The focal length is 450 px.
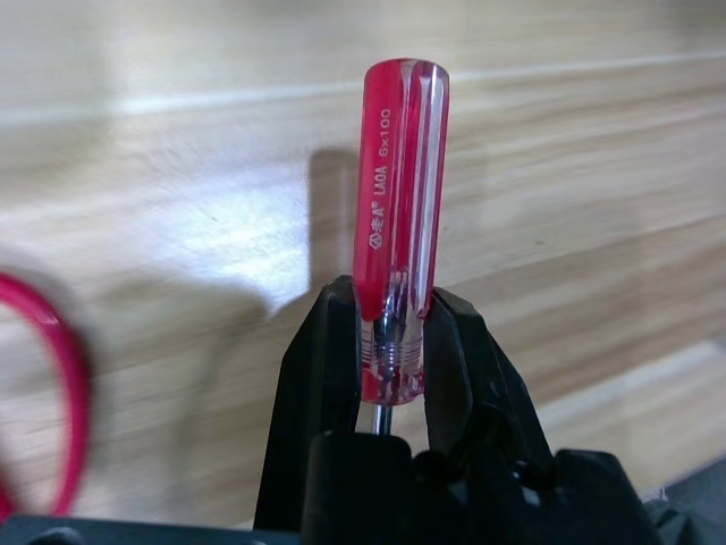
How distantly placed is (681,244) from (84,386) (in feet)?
0.854

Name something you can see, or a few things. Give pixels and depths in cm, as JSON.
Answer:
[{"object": "red-handled screwdriver", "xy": [399, 227], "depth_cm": 11.3}]

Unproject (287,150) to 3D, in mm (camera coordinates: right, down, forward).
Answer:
(-26, -46, 164)

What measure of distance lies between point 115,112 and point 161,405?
0.099m

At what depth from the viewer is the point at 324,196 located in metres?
0.166

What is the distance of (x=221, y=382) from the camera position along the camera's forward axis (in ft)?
0.497

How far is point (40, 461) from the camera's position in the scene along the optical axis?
13.5 centimetres

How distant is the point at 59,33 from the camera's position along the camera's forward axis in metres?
0.148

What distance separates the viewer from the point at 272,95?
16.4 centimetres

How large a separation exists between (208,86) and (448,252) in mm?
108

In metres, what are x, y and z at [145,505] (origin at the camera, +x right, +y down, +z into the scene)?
(-0.067, 0.073, 0.142)

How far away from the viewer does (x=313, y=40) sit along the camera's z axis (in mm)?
170

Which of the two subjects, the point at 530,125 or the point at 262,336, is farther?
the point at 530,125

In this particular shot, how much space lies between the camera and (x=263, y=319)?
0.156 metres

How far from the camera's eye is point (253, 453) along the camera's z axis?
0.152 meters

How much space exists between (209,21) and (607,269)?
0.194m

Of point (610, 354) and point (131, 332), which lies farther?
point (610, 354)
